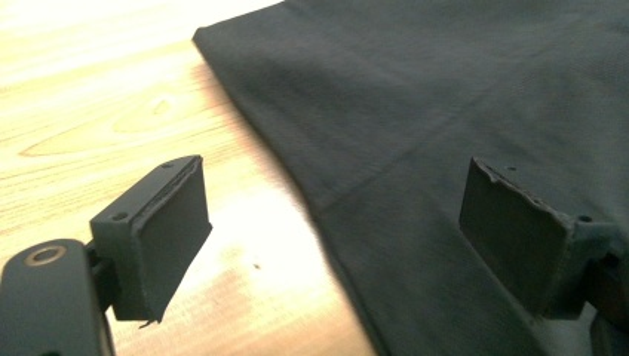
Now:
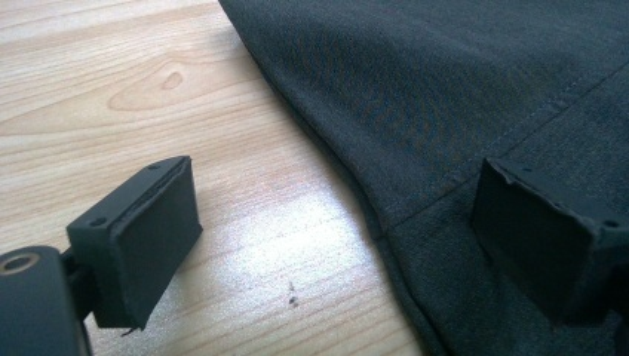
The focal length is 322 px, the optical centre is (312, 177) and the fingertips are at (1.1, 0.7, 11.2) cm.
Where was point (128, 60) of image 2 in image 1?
[126, 91]
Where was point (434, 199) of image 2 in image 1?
[355, 187]
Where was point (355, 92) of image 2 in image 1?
[300, 111]
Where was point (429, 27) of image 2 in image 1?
[358, 58]
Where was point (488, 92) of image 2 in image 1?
[400, 107]
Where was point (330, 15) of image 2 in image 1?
[280, 52]
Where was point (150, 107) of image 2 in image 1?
[146, 129]
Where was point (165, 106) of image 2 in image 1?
[157, 128]
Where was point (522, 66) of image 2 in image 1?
[425, 87]
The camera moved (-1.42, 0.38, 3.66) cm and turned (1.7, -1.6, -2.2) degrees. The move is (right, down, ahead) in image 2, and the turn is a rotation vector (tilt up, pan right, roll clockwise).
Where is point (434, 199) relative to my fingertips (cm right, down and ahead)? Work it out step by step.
In image 1: (355, 187)
Lens distortion: small
Without the rotation = (355, 187) rotated by (-1.7, 1.6, 2.2) degrees = (364, 198)
Disparity in x = 364 - 434 = -70 px
Pixels from centre = 364 - 312 = 52 px
Depth = (focal length * move right - pixels from centre * move ahead) / disparity = (322 * (-1.42) - 52 * 3.66) / (-70) = (-457.24 - 190.32) / (-70) = -647.56 / (-70) = 9.3 cm
Right of the camera = (x - centre x) * depth / focal length = (434 - 312) * 9.3 / 322 = 3.5 cm
Down from the camera = (y - centre y) * depth / focal length = (199 - 177) * 9.3 / 322 = 0.6 cm
Offset = (right, down, depth) - fingertips = (3.5, 0.6, 9.3) - (1.1, 0.7, 11.2) = (2.4, -0.1, -1.9) cm
Between the fingers? maybe
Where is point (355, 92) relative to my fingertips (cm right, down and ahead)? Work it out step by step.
In image 1: (300, 111)
Lens distortion: small
Without the rotation = (300, 111) rotated by (-1.7, 1.6, 2.2) degrees = (311, 121)
Disparity in x = 311 - 355 = -44 px
Pixels from centre = 311 - 312 = -1 px
Depth = (focal length * move right - pixels from centre * move ahead) / disparity = (322 * (-1.42) - (-1) * 3.66) / (-44) = (-457.24 - (-3.66)) / (-44) = -453.58 / (-44) = 10.3 cm
Right of the camera = (x - centre x) * depth / focal length = (355 - 312) * 10.3 / 322 = 1.4 cm
Down from the camera = (y - centre y) * depth / focal length = (92 - 177) * 10.3 / 322 = -2.7 cm
Offset = (right, down, depth) - fingertips = (1.4, -2.7, 10.3) - (1.1, 0.7, 11.2) = (0.3, -3.4, -0.9) cm
Between the fingers? no
